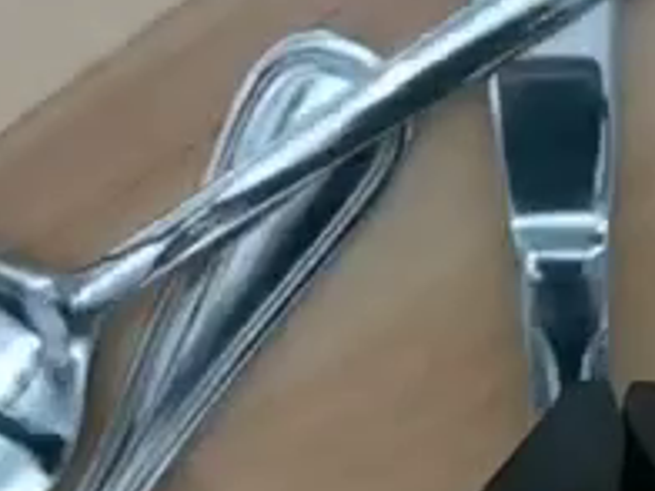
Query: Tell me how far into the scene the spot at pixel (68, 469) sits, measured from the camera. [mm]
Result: 140
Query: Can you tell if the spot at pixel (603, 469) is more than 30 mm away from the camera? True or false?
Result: true
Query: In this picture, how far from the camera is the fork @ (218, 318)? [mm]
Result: 138
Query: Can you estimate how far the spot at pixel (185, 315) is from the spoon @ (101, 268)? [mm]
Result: 12
